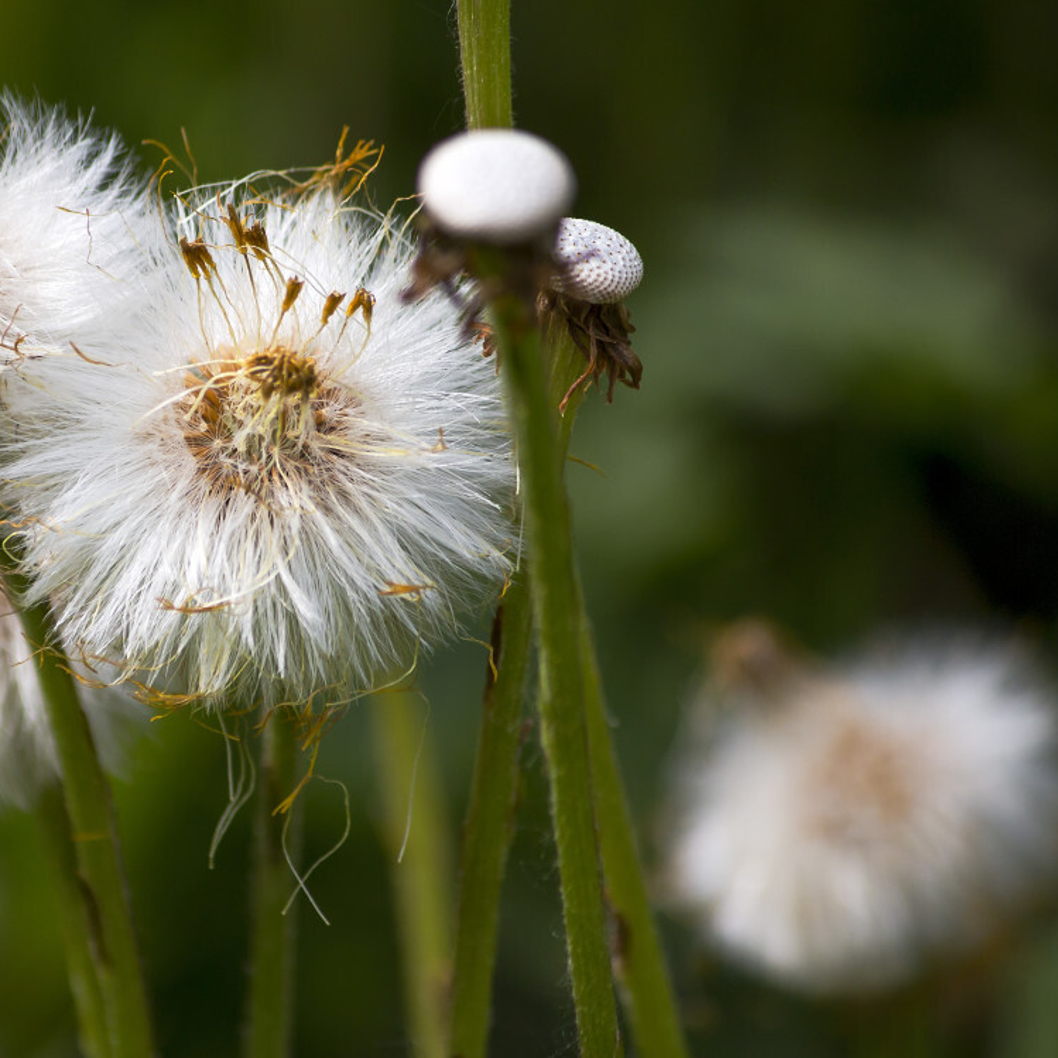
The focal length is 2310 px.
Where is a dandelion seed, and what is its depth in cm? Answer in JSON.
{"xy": [264, 464], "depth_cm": 17.8}
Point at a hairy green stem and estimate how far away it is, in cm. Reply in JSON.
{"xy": [561, 660], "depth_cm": 15.4}
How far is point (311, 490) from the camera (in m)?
0.178
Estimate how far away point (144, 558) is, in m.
0.174
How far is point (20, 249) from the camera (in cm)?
18.4
